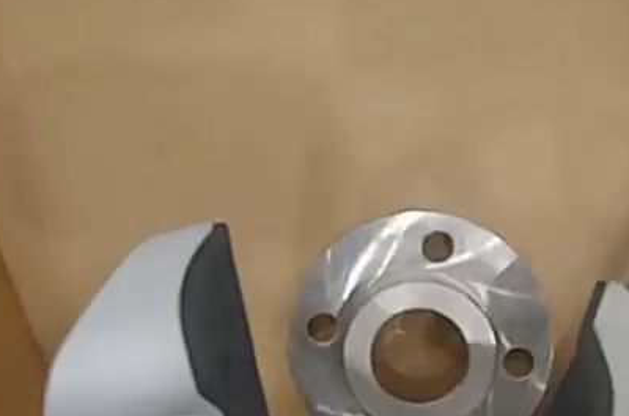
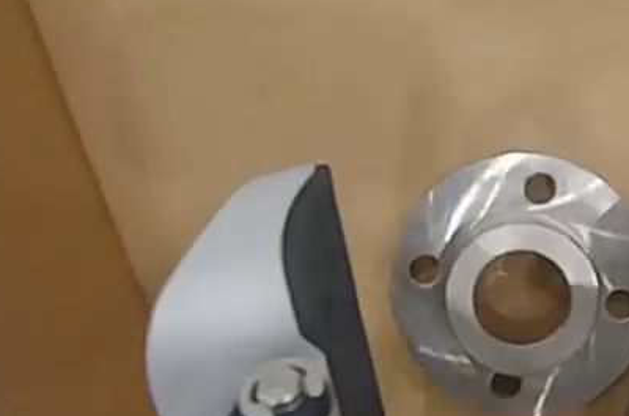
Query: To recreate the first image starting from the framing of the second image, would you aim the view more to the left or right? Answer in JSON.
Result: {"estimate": "right"}
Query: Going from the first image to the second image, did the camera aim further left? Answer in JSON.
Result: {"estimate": "yes"}
